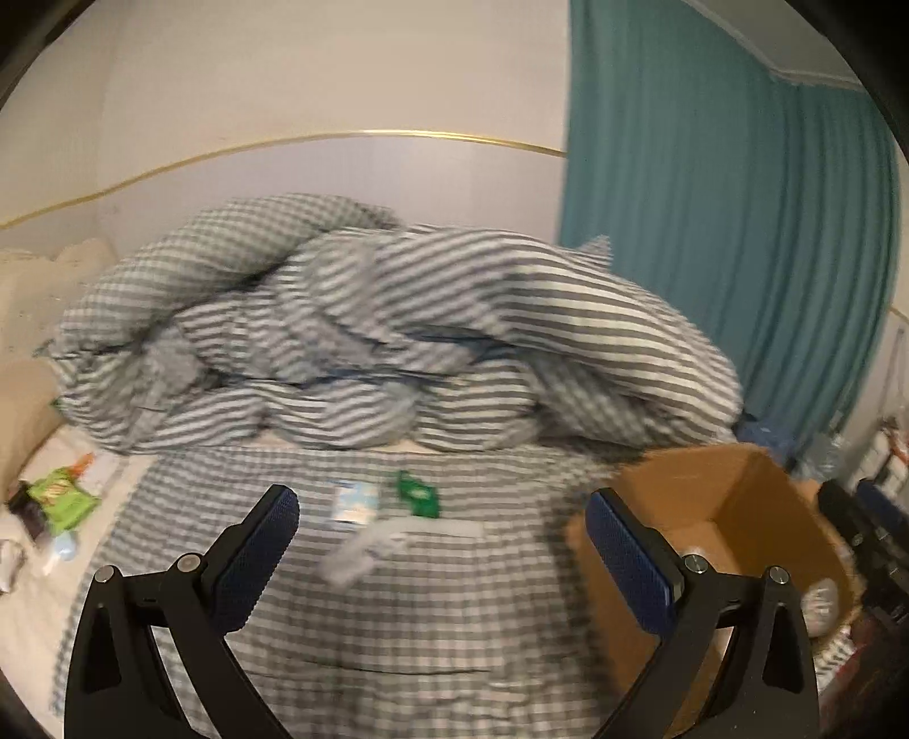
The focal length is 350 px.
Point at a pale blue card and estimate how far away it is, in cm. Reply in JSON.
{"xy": [355, 501], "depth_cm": 42.7}
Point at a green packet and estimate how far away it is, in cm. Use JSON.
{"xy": [417, 493], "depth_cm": 42.3}
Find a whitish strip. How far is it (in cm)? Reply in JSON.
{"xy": [355, 555], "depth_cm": 36.4}
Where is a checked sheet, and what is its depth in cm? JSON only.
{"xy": [370, 613], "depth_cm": 31.1}
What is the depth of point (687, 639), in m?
0.042
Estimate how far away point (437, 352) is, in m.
0.467
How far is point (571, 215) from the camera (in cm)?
125.0
